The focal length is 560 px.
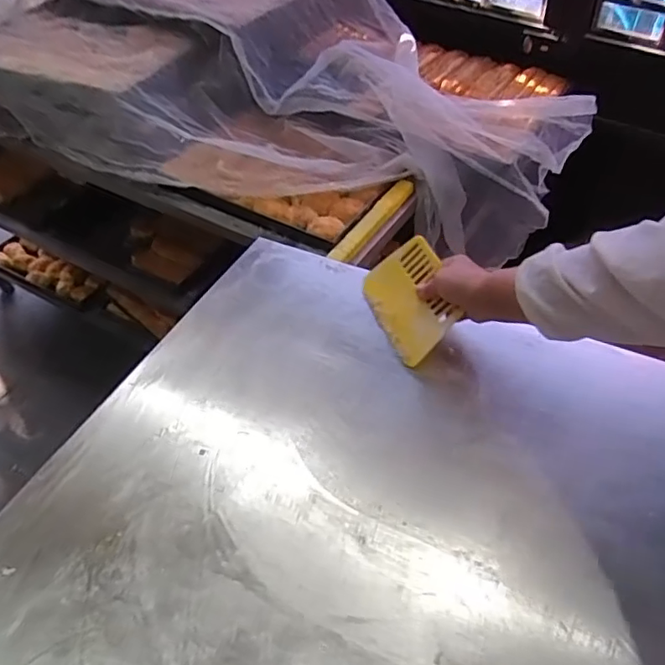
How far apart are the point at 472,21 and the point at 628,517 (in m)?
1.135

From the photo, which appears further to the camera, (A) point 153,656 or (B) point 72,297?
(B) point 72,297

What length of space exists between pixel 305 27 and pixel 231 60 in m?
0.227

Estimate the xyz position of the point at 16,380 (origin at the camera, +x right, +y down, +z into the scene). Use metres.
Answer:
(-0.902, 0.130, 1.801)

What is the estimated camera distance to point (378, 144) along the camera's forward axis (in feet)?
3.321

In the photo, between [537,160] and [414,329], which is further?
[537,160]

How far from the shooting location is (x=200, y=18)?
1118mm

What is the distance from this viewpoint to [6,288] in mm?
2085

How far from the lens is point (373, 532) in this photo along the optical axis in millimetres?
575

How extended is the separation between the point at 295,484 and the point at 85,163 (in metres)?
0.822

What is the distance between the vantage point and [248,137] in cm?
110.9

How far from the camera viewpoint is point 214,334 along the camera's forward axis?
2.539 feet

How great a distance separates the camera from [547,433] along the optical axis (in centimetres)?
64.1

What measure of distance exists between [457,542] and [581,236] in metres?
0.799

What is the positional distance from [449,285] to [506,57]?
0.825m

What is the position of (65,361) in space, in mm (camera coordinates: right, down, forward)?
(-755, 77, 1767)

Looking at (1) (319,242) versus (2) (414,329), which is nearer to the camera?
(2) (414,329)

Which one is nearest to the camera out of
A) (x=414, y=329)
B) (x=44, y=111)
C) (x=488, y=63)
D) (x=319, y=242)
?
(x=414, y=329)

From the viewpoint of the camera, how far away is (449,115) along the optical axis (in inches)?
40.33

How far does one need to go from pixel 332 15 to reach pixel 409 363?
0.950 m

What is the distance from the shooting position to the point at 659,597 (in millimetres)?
504

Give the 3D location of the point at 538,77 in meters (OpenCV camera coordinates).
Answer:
(0.454, -0.562, 1.146)

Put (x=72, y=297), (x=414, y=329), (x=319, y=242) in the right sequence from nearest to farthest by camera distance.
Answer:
(x=414, y=329) → (x=319, y=242) → (x=72, y=297)
